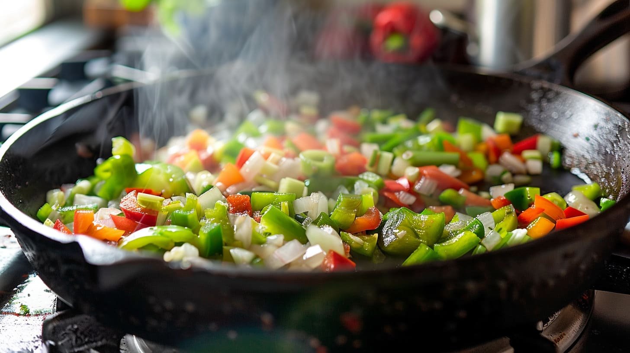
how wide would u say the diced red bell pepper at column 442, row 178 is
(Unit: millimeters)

10 mm.

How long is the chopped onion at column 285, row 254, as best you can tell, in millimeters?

17 mm.

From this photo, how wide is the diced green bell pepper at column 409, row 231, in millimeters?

20 mm.

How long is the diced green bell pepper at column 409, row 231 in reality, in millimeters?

30 mm.

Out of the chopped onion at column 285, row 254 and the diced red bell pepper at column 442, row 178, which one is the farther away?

The diced red bell pepper.

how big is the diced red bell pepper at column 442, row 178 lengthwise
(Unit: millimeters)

28 mm.

